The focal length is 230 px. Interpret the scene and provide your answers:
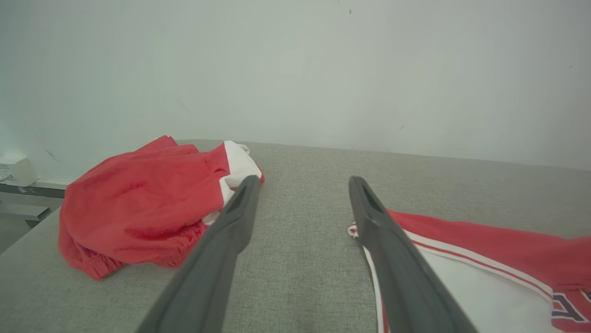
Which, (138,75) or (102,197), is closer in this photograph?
(102,197)

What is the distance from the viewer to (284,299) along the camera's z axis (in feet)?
0.597

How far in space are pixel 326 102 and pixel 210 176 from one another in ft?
1.278

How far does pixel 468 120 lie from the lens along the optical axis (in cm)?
57.2

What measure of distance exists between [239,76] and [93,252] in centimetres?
47.0

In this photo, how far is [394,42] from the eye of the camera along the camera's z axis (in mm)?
493

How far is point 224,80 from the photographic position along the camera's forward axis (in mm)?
547

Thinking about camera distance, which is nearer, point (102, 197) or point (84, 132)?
point (102, 197)

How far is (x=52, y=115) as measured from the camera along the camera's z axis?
607mm

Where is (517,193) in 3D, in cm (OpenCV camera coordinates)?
(33.6, 2.7, 32.5)

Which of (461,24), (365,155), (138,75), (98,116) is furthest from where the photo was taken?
(98,116)

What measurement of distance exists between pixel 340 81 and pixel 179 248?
1.646ft

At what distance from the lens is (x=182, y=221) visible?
0.616ft

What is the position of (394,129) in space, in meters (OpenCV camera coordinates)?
(0.262, -0.123, 0.593)

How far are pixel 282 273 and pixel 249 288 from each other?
31 millimetres

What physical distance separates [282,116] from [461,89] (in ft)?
1.461

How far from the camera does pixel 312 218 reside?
25.4cm

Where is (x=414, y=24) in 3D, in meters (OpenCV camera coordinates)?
(0.258, -0.329, 0.474)

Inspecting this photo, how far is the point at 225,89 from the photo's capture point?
0.558m

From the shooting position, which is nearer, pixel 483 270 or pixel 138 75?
pixel 483 270

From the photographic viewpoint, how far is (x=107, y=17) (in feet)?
1.598

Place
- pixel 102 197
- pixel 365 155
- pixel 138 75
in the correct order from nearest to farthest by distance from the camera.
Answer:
pixel 102 197
pixel 365 155
pixel 138 75

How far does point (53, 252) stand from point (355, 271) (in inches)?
11.82
